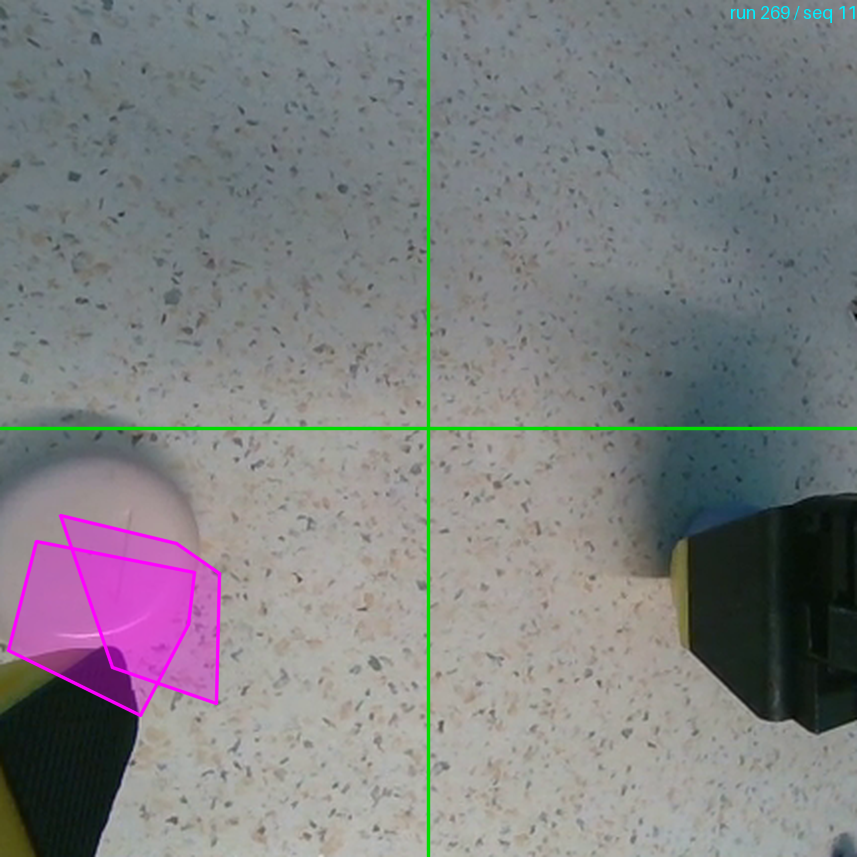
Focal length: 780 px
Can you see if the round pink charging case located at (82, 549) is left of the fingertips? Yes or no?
Yes
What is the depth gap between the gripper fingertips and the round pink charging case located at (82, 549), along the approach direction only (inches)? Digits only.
2.8
